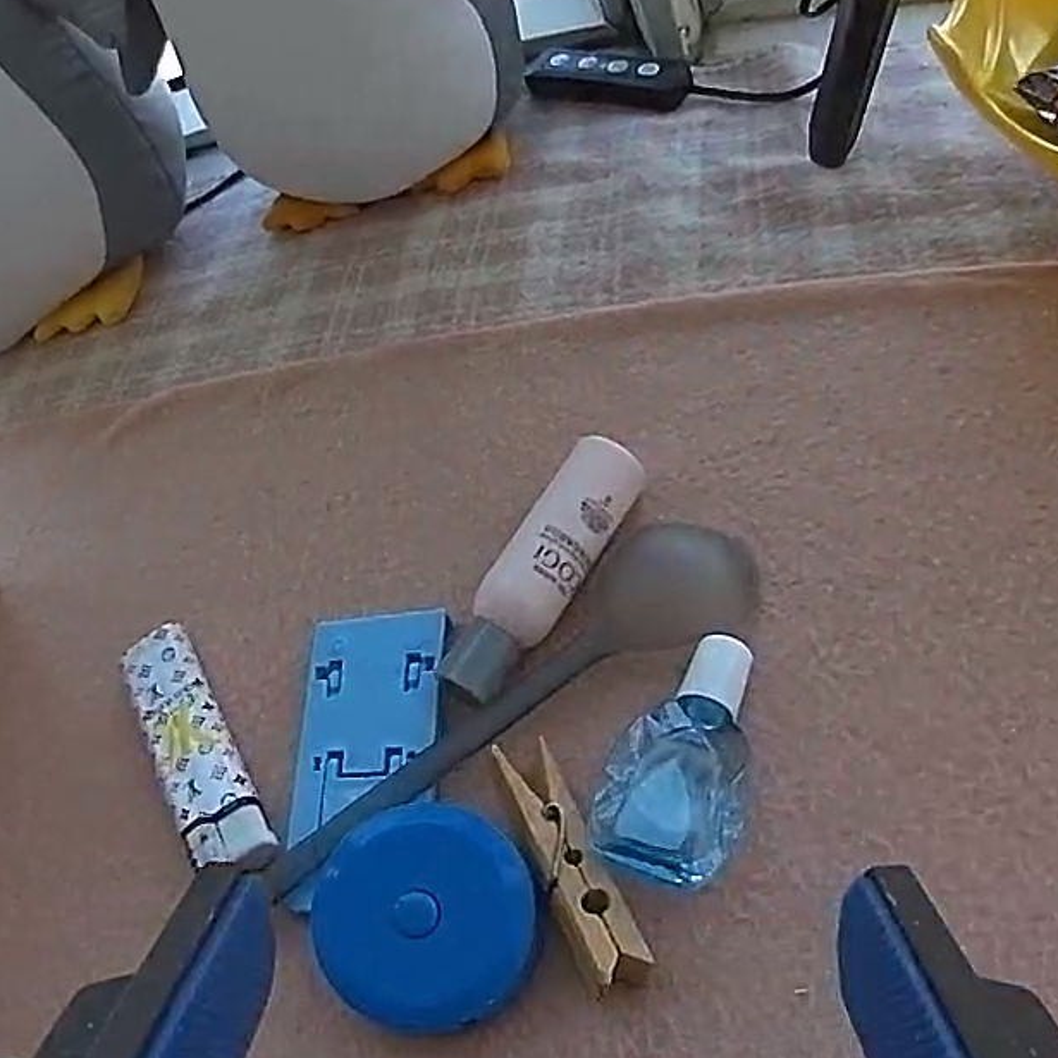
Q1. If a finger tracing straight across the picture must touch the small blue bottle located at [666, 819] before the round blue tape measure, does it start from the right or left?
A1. right

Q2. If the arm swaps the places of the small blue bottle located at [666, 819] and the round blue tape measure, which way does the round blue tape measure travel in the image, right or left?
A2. right

